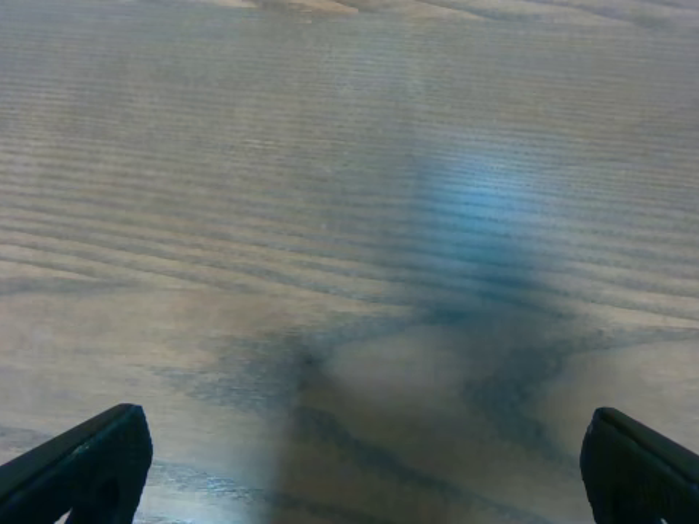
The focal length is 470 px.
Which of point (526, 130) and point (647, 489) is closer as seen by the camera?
point (647, 489)

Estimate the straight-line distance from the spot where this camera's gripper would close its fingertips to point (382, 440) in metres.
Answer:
0.091

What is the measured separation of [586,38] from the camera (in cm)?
26.4

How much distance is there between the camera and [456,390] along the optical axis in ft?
0.610

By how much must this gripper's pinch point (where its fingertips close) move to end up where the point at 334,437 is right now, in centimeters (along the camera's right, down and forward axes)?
(-0.7, 3.3, 8.5)

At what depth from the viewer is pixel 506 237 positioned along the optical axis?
213 millimetres

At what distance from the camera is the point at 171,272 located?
0.212 meters

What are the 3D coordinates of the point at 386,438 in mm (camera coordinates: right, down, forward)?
(14, 67, 179)

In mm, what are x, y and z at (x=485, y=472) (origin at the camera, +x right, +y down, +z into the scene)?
(51, 78, 173)

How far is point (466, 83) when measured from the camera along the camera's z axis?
25.2 cm

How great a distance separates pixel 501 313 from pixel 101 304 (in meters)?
0.172

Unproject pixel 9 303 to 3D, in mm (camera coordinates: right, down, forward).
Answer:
(-148, 18, 208)

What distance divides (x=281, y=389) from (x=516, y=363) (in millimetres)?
95

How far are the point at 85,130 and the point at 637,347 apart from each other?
0.281 m

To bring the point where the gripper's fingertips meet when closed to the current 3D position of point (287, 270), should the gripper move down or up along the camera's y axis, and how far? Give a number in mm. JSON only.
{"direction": "up", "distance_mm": 30}

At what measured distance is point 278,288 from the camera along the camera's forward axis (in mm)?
206

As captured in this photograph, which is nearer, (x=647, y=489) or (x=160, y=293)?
(x=647, y=489)

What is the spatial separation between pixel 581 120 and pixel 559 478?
17.3cm

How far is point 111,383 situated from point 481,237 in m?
0.168

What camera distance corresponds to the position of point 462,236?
0.214 metres

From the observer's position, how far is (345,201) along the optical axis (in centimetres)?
22.4

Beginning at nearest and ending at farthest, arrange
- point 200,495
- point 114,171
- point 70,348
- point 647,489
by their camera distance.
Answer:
point 647,489 < point 200,495 < point 70,348 < point 114,171

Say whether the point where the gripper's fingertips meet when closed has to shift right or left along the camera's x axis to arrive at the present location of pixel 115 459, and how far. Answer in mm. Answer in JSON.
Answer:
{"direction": "left", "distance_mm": 44}

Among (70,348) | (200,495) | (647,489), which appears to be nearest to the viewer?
(647,489)

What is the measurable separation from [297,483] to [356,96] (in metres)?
0.187

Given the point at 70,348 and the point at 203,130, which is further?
the point at 203,130

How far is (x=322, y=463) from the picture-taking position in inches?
6.96
